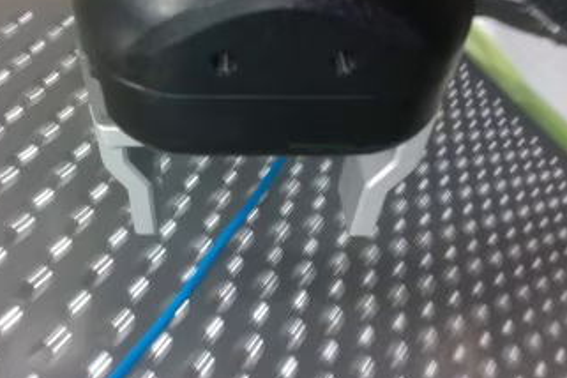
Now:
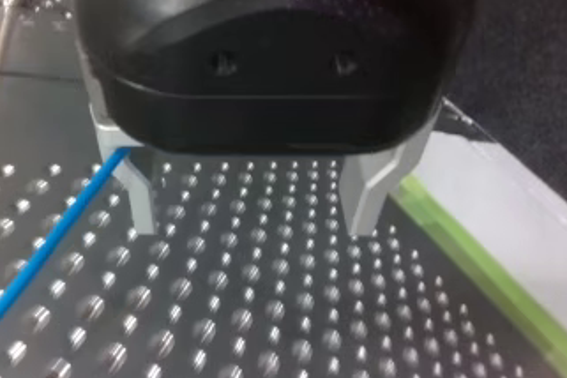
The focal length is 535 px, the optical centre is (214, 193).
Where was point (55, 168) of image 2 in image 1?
hidden
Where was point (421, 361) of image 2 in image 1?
[522, 186]
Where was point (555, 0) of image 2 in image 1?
out of view
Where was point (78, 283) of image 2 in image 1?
hidden
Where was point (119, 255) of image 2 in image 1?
hidden
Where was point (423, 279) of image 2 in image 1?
[520, 138]
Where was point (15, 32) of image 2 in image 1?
out of view
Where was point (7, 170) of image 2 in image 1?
hidden
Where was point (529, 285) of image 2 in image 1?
out of view
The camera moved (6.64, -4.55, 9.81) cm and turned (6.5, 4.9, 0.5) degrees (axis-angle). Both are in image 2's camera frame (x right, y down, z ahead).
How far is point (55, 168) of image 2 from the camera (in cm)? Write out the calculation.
Same point in image 1: hidden, so can't triangulate
Depth ≈ 23.5 cm
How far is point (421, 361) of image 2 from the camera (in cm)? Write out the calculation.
Same point in image 1: (522, 186)
Lens distortion: small
Without the rotation = (522, 186) rotated by (-6.5, -4.9, -0.5) degrees = (465, 243)
Shift in y = 243 − 361 = -118 px
Pixels from centre = 243 − 193 = 50 px
Depth = (focal length × move down − pixels from centre × move ahead) / shift = (535 × (-4.55) − 50 × 9.81) / (-118) = (-2434.25 − 490.5) / (-118) = -2924.75 / (-118) = 24.8 cm
